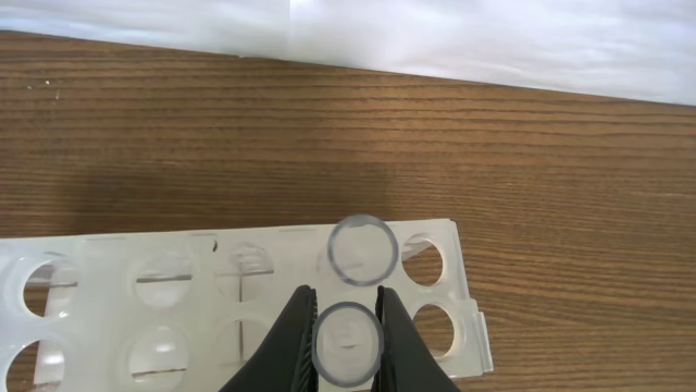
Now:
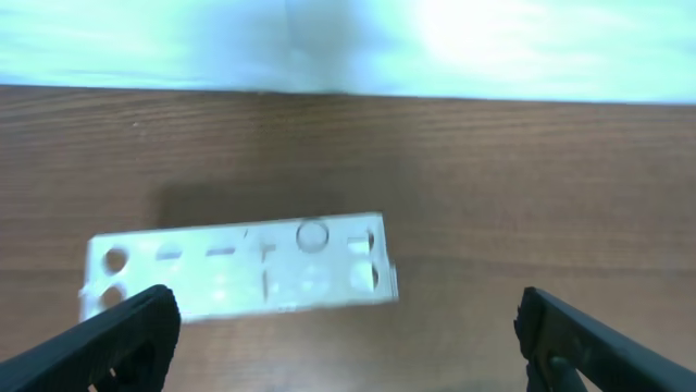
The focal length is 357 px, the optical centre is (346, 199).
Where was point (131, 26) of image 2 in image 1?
out of view
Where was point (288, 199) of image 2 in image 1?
[275, 201]
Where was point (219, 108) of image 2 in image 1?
[179, 71]
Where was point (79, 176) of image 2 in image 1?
out of view
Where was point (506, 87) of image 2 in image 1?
[556, 73]
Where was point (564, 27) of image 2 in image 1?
out of view
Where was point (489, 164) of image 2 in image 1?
[539, 168]
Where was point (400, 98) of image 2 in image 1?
[425, 78]
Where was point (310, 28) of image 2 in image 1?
out of view
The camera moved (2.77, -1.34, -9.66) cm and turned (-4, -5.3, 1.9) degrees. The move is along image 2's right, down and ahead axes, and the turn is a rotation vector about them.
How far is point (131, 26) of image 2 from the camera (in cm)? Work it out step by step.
In image 1: out of view, so can't triangulate
Estimated depth ~ 27.3 cm
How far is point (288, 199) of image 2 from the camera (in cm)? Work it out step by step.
In image 1: (275, 201)
Lens distortion: small
With the camera's turn undone = (275, 201) rotated by (4, 5.3, -1.9) degrees = (308, 178)
Shift in y = 178 - 199 = -21 px
Pixels from centre = 178 - 199 = -21 px
Depth = (focal length * move down - pixels from centre * move ahead) / shift = (357 * (-1.34) - (-21) * (-9.66)) / (-21) = (-478.38 - 202.86) / (-21) = -681.24 / (-21) = 32.4 cm
